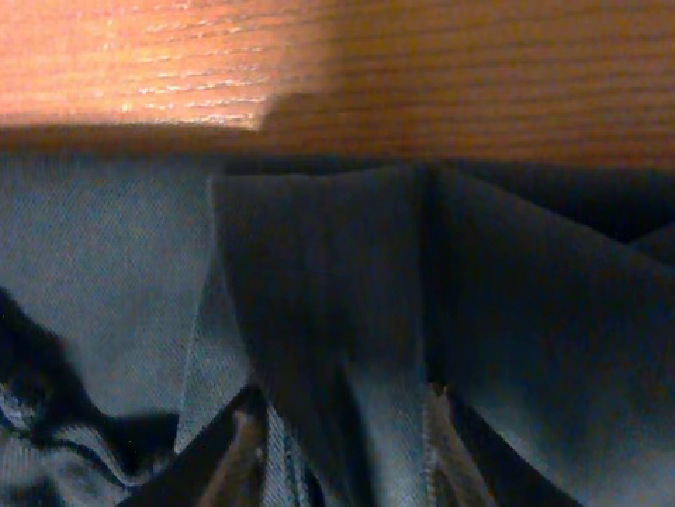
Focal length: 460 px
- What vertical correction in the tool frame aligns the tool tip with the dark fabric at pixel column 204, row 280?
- 2.5 centimetres up
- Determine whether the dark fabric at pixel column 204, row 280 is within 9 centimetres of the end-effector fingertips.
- yes
